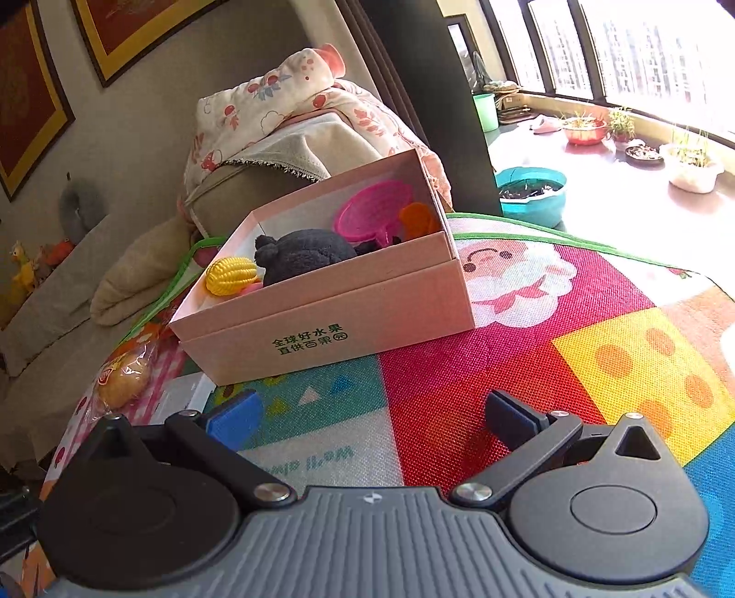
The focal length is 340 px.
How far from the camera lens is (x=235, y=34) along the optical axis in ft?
2.765

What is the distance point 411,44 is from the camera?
691 mm

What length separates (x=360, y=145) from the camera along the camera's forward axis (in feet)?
1.258

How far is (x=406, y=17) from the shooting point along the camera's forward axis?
0.649 m

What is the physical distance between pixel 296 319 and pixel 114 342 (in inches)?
28.88

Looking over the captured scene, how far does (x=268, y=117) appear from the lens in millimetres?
419

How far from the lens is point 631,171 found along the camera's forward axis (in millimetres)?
1262

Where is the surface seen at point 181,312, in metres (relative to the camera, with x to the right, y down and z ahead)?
(-0.140, 0.001, 0.224)

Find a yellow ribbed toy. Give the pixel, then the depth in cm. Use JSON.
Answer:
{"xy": [230, 275], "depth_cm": 25.3}

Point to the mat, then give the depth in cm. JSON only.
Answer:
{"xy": [528, 350], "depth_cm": 16.9}

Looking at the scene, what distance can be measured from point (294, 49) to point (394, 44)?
1.463 ft

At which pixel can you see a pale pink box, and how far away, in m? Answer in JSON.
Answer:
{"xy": [349, 318], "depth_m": 0.194}

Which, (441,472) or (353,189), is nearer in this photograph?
(441,472)

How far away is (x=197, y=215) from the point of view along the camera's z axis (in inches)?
16.53

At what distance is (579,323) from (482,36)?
3722 millimetres

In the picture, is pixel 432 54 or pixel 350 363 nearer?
pixel 350 363

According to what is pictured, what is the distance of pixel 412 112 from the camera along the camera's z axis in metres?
0.740

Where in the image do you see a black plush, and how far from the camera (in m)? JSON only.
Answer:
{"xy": [308, 255], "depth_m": 0.208}

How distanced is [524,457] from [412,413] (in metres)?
0.104

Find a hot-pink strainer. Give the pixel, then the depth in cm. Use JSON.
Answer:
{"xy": [372, 214], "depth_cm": 31.5}

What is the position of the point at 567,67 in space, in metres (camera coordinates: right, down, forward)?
(1.539, -1.918, 1.867)

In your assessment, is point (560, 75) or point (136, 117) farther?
point (560, 75)
